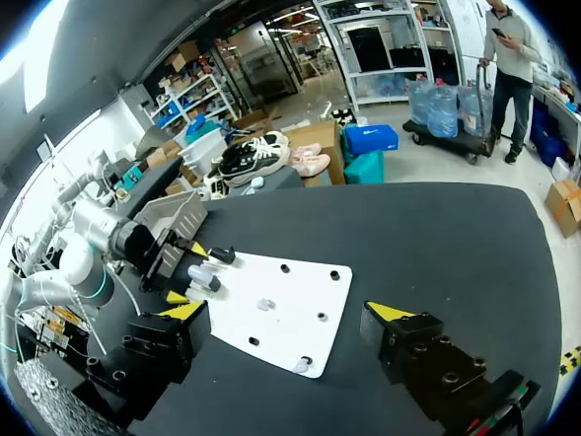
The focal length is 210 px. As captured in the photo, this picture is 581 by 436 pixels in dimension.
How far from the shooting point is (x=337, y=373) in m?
0.190

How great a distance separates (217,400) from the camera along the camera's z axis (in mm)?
199

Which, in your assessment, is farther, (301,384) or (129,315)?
(129,315)

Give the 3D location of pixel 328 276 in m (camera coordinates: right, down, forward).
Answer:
(0.055, 0.083, 0.282)

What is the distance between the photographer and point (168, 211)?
642 mm

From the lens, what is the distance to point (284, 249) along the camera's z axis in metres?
0.360

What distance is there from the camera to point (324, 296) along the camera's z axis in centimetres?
26.3

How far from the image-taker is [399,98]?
224.3cm

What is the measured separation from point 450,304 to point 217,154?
77.85 inches

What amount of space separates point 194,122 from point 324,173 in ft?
7.170

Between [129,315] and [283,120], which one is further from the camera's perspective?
[283,120]

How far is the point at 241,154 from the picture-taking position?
2.696 feet

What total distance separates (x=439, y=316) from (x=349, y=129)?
1324 millimetres

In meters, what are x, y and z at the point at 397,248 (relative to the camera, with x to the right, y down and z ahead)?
(0.157, 0.043, 0.276)

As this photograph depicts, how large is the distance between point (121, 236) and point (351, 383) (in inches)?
15.60

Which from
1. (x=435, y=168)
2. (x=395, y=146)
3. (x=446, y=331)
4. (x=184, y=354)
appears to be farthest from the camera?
(x=435, y=168)

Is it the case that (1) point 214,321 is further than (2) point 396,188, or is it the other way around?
(2) point 396,188

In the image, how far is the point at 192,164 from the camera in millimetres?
1666

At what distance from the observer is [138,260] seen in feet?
0.972

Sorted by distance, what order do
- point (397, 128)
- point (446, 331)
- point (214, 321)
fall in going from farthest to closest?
point (397, 128)
point (214, 321)
point (446, 331)

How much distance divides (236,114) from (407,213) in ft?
12.025

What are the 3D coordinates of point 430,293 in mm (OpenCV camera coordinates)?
(181, 94, 210)

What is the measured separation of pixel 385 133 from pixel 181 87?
3.736 meters
